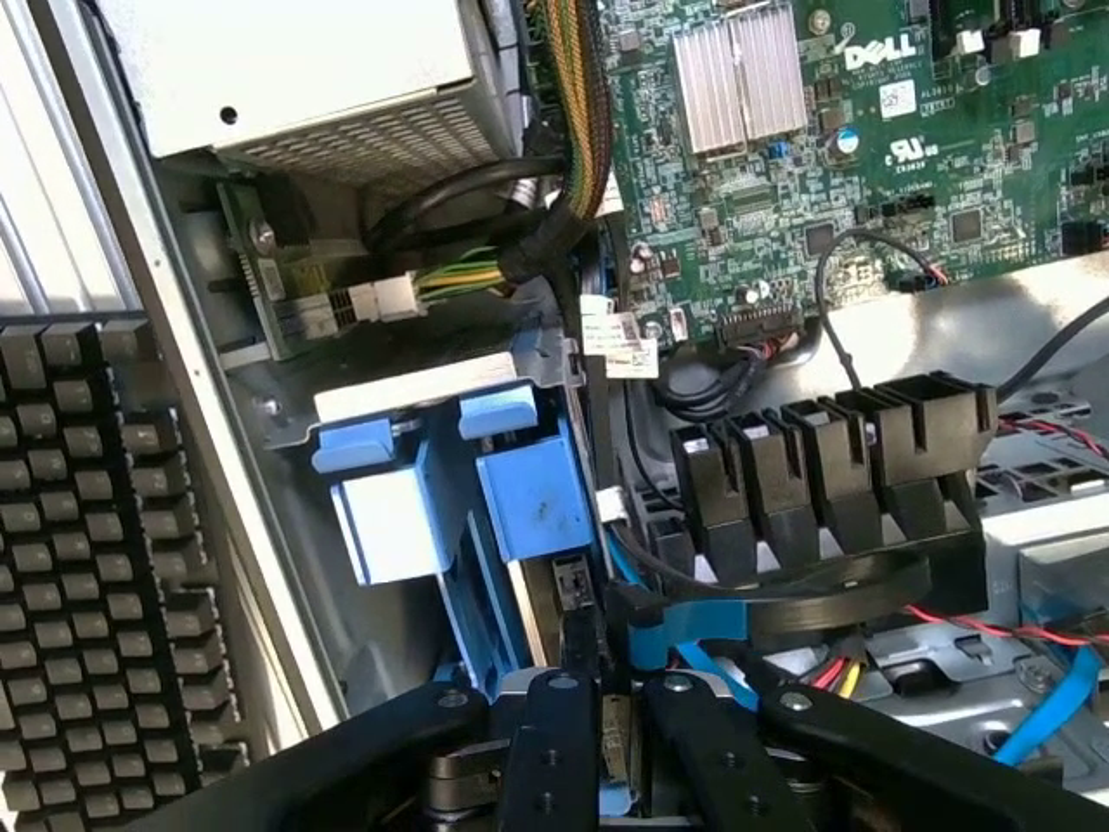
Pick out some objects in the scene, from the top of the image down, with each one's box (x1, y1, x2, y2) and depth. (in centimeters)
- green circuit board: [603, 0, 1109, 345]; 26.3 cm
- silver heatsink: [674, 0, 807, 154]; 25.1 cm
- black keyboard: [0, 321, 250, 832]; 31.2 cm

